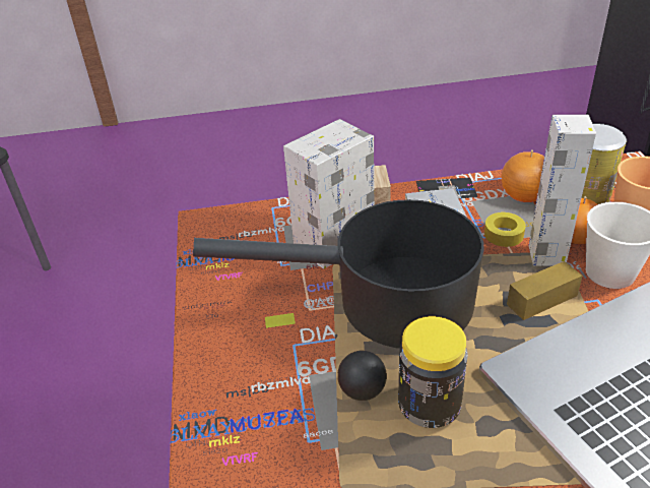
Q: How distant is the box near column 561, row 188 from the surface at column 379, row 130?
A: 2167 mm.
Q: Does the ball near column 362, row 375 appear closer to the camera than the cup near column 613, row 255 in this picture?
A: Yep.
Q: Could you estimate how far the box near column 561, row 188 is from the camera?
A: 805 mm.
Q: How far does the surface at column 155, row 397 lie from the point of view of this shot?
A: 1855 mm.
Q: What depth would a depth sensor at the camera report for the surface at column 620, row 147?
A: 882 mm.
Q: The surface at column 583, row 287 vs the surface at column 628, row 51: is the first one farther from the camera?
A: Nope.
